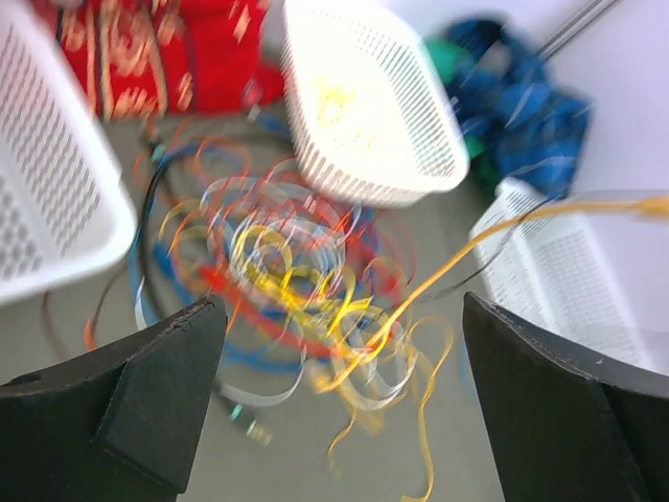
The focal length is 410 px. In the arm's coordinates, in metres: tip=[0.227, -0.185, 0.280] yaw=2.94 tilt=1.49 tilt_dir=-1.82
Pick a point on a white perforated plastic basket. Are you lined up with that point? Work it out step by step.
White perforated plastic basket: pixel (68, 222)
Spot straight below the gripper: (163, 427)
Gap right in the image ≈ -0.118 m
Gap up in the image ≈ 0.128 m
Image right, in the arm's axes = (cos(yaw), sin(yaw)) = (cos(2.94), sin(2.94)) = (-0.980, 0.200)
Image up, in the arm's axes = (-sin(yaw), cos(yaw)) = (-0.200, -0.980)
Move = gap right × image right + gap up × image up = -0.118 × (-0.980, 0.200) + 0.128 × (-0.200, -0.980) = (0.090, -0.149) m
Target = tip + move = (0.227, -0.185) + (0.090, -0.149) = (0.317, -0.334) m
Distance to move = √(0.090² + (-0.149)²) = 0.174 m
Lined up (within 0.02 m)? 0.174 ≥ 0.02, so no
